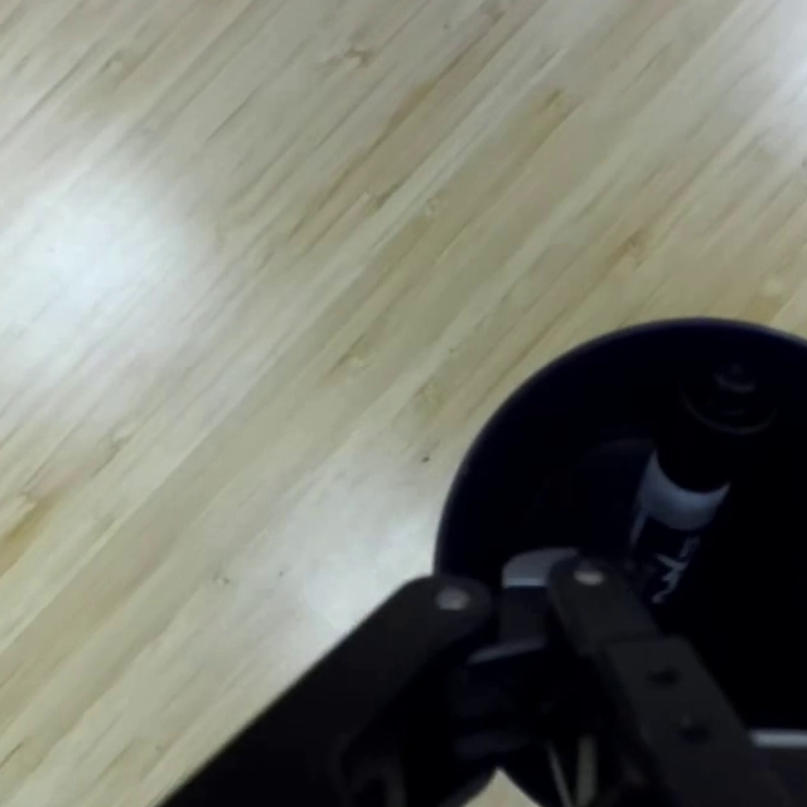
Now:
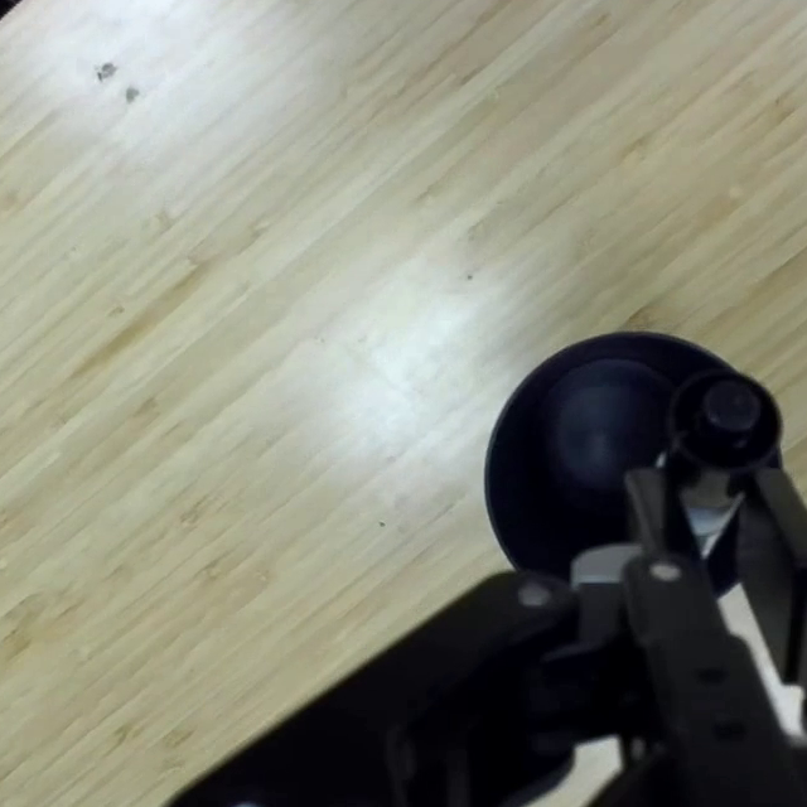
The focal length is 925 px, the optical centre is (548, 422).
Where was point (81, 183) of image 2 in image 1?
out of view
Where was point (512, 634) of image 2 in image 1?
on the gripper
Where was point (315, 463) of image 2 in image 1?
hidden
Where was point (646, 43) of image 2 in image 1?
[617, 117]
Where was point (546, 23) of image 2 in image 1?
[481, 112]
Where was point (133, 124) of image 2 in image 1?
out of view
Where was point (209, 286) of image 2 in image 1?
[54, 531]
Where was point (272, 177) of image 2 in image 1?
[133, 365]
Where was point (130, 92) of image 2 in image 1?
out of view
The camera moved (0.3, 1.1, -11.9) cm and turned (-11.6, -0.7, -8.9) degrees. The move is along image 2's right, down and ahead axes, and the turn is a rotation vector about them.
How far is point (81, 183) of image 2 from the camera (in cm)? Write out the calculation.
In image 1: out of view, so can't triangulate
Estimated depth ~ 38.4 cm
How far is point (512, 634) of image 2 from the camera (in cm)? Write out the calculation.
In image 1: it moves with the camera, so can't triangulate
Estimated depth ~ 11.1 cm
